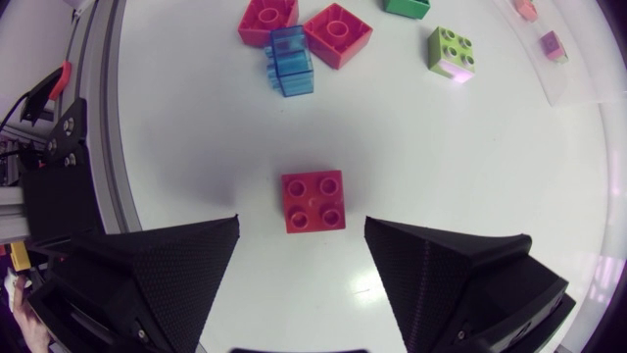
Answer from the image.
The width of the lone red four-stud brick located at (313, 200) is 32mm.
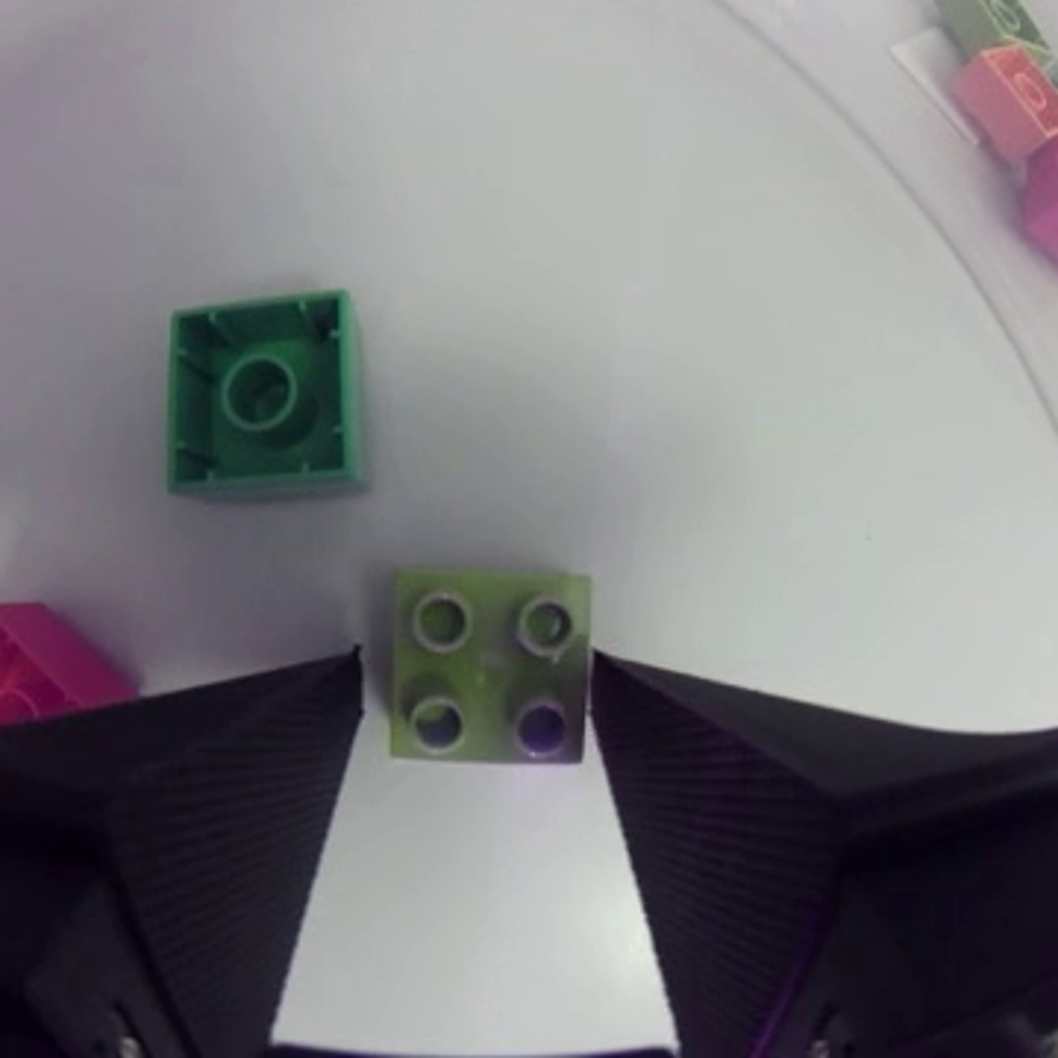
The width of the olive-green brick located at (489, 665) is 31mm.
